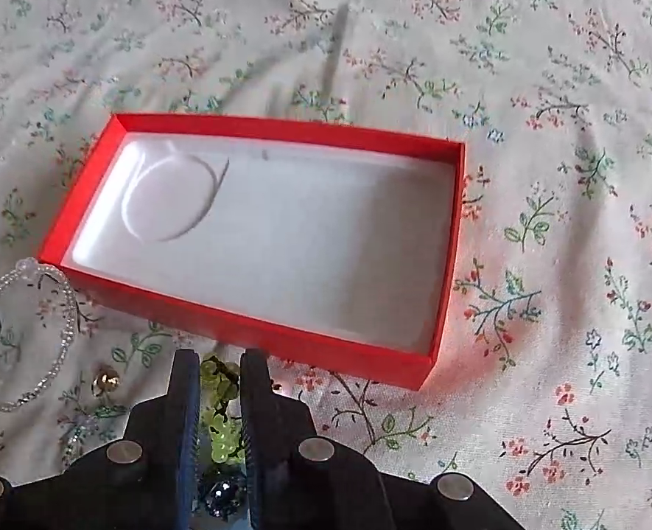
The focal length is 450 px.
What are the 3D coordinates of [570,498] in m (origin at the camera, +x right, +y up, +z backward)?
(0.119, -0.104, -0.166)

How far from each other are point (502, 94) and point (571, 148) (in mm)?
57

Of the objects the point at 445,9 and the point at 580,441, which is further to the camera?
the point at 445,9

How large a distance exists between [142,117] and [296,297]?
12.6cm

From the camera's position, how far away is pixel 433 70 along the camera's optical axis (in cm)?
28.2

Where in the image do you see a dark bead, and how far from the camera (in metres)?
(225, 492), 0.177 metres

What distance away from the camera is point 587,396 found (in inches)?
7.29

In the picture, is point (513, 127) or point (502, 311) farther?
point (513, 127)

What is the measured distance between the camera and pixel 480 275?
21.8cm

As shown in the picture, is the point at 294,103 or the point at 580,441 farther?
the point at 294,103

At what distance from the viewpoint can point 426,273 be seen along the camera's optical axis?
174 mm

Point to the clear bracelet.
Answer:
(29,340)

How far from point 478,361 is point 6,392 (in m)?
0.251

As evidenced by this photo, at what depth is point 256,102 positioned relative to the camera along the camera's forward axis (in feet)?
0.911

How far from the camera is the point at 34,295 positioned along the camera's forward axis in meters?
0.223

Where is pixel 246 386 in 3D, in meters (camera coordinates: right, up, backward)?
(-0.018, -0.028, -0.101)

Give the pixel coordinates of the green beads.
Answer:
[221,414]

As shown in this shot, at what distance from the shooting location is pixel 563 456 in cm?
17.6

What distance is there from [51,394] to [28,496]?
0.577ft

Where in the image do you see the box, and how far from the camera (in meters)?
(449, 252), 0.168 meters

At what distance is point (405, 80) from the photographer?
274 millimetres
